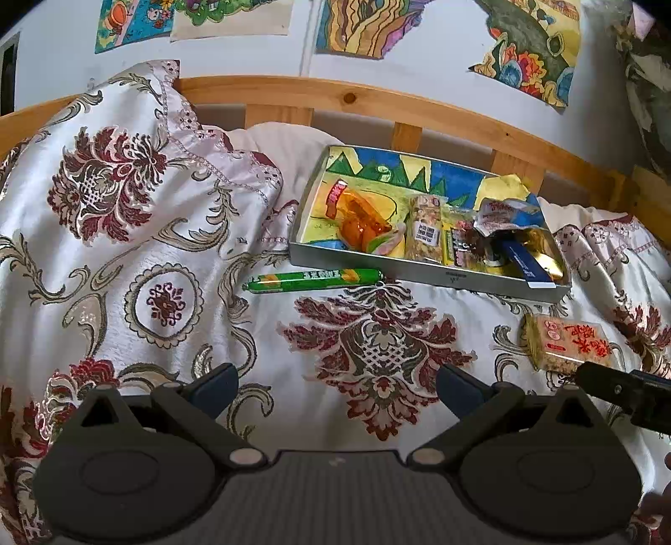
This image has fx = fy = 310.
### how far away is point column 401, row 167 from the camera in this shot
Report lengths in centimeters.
46.9 cm

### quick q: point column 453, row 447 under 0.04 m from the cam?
no

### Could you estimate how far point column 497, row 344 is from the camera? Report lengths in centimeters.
27.2 cm

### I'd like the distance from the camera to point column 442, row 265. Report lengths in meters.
0.311 m

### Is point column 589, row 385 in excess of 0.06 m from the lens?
yes

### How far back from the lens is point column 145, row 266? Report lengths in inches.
8.5 in

